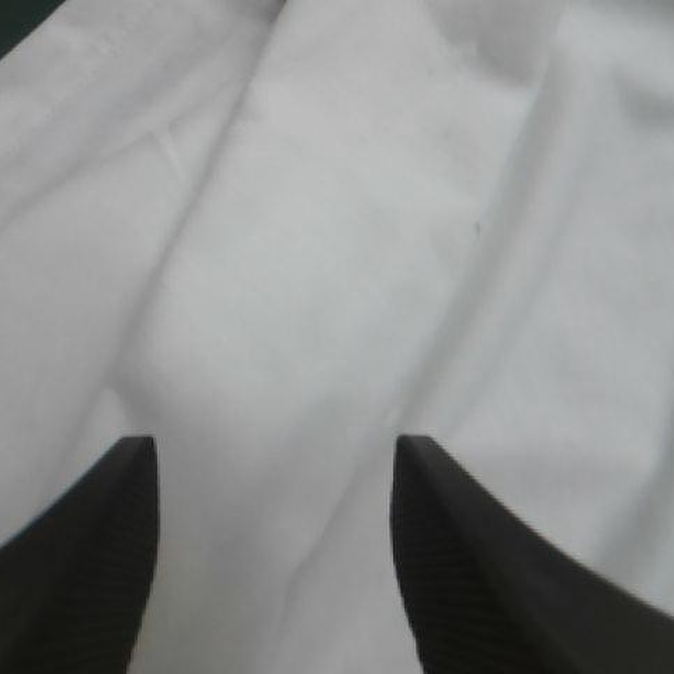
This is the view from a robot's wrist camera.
Question: What is the depth gap between the gripper fingertips and the T-shirt at <294, 281>, along the approach direction only, in cm? Roughly is fine. Answer in a sentence.
Answer: Along where the gripper points, the separation between its tips and the T-shirt at <294, 281> is 6 centimetres.

